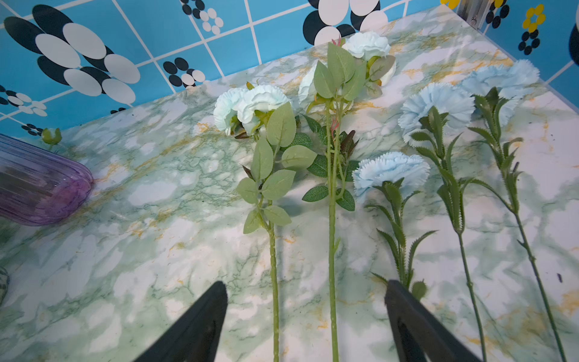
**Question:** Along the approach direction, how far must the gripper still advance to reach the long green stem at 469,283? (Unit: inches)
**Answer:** 2.2

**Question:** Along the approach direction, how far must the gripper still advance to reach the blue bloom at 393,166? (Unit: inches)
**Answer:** 4.3

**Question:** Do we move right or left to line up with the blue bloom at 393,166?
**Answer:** right

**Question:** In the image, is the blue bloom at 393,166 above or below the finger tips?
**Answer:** above

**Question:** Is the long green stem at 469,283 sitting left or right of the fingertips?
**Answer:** right

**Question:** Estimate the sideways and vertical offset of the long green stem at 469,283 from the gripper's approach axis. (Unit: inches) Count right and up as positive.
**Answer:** [5.6, -2.6]

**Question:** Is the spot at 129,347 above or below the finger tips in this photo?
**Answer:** below

